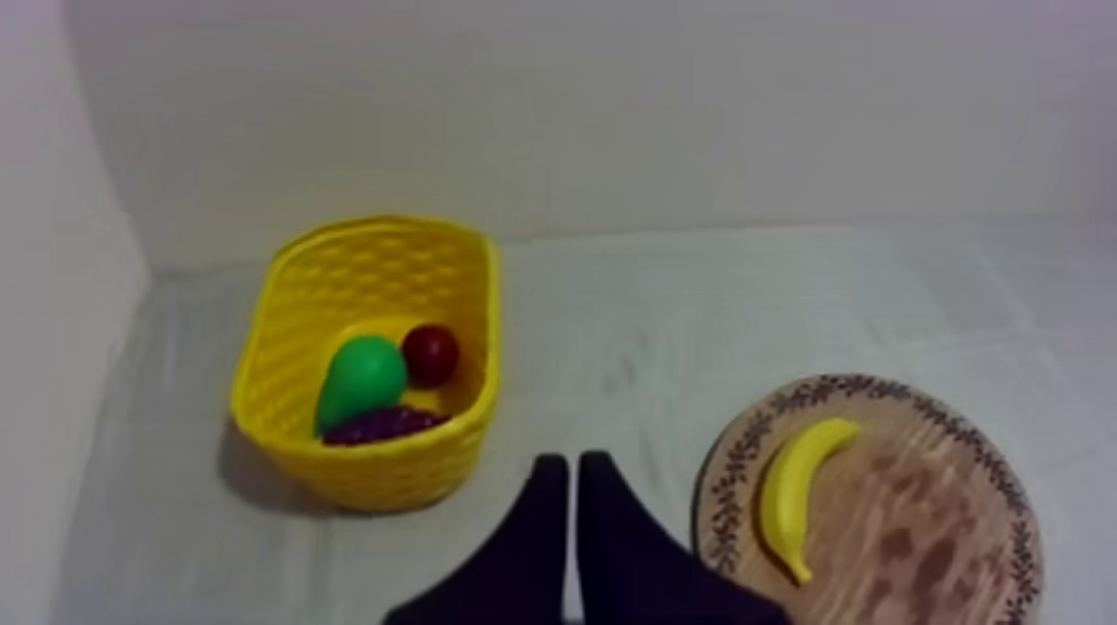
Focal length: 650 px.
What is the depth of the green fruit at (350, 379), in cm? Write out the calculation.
Real size ≈ 7.4 cm
Opposite edges: (321, 392), (403, 359)
Size in pixels = sqrt((403 - 321)^2 + (392 - 359)^2) = 88 px
Depth = focal length * real size / size in pixels = 650 * 7.4 / 88 = 54.7 cm
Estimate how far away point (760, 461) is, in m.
0.50
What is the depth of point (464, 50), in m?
0.56
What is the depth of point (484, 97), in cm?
59.7
